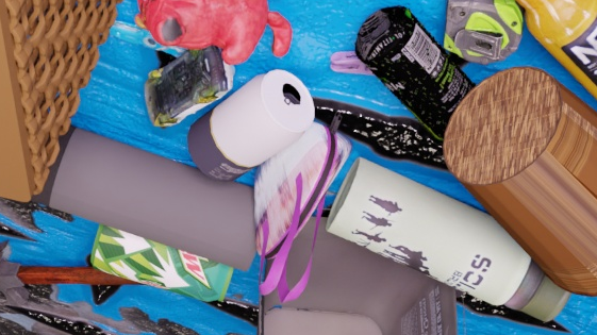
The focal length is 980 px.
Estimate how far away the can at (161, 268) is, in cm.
103.1
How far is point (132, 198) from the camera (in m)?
0.91
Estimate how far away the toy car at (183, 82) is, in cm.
82.5
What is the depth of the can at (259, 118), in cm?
85.0
